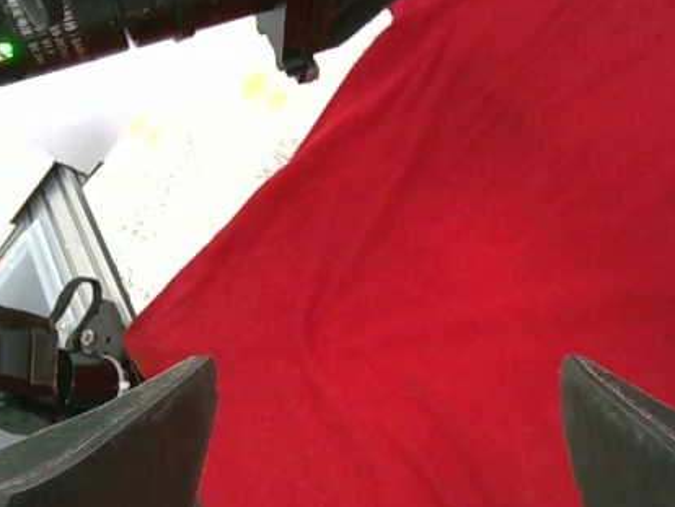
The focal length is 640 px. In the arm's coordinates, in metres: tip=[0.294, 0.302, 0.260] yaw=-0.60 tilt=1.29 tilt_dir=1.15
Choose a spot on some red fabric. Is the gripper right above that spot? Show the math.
Red fabric: at (622, 150)
Where the gripper would land: (620, 465)
Error right in the picture: about 0.024 m
Error up in the picture: about 0.183 m
Picture right, in the arm's axes = (cos(yaw), sin(yaw)) = (cos(-0.60), sin(-0.60)) = (0.825, -0.565)
Picture up, in the arm's axes = (-sin(yaw), cos(yaw)) = (0.565, 0.825)
Move = error right * picture right + error up * picture up = 0.024 * (0.825, -0.565) + 0.183 * (0.565, 0.825) = (0.123, 0.137) m
Target = tip + move = (0.294, 0.302) + (0.123, 0.137) = (0.417, 0.439) m
Distance to move = sqrt(0.123^2 + 0.137^2) = 0.184 m
Lined up (within 0.02 m)? 0.184 >= 0.02, so no
